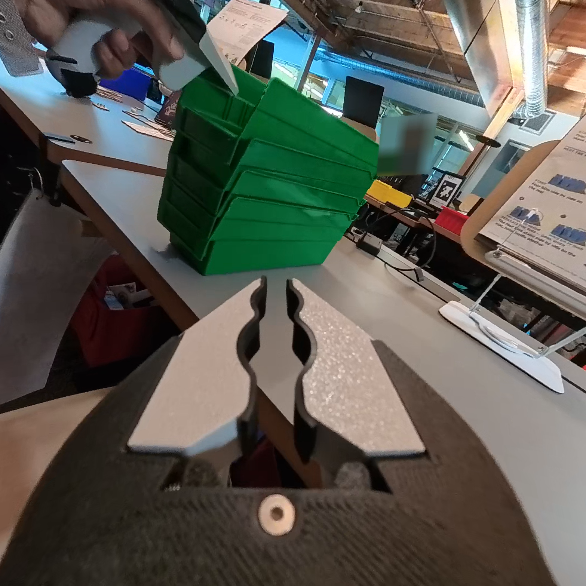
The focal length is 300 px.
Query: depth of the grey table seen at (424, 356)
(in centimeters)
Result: 41.4 cm.
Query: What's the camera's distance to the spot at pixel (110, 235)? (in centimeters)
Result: 37.1 cm.
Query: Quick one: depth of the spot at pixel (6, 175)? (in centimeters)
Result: 65.5 cm.
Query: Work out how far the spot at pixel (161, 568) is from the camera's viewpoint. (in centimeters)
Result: 4.1 cm.
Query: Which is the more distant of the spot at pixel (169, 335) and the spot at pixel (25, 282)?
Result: The spot at pixel (169, 335).
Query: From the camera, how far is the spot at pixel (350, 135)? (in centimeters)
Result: 36.4 cm.
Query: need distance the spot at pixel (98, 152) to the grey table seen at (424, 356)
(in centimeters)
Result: 62.9 cm.
